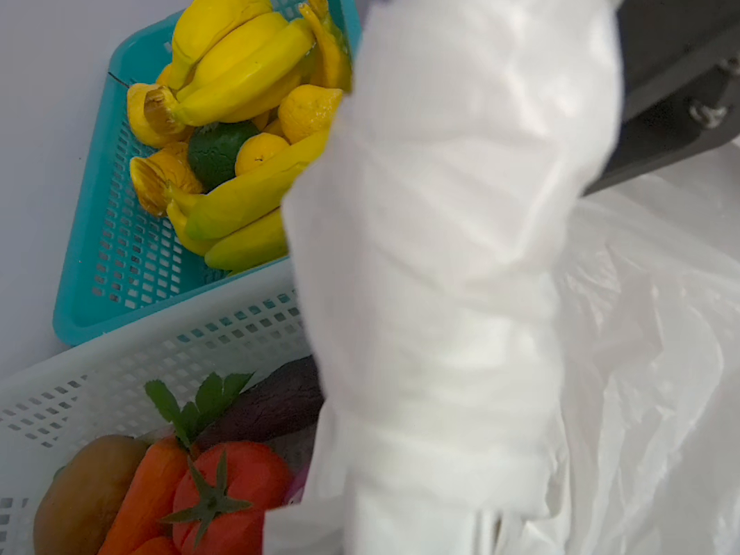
Prompt: With the tomato at (x=237, y=481) as the fixed target, is the teal plastic lattice basket at (x=126, y=272) moved down or up in the image?
Response: down

Prompt: Answer right or left: which side of the tomato at (x=237, y=481) is the gripper on in the image?
Response: right

Prompt: Holding the teal plastic lattice basket at (x=126, y=272) in place, does the gripper have to shift left to align with it horizontally?
Response: yes

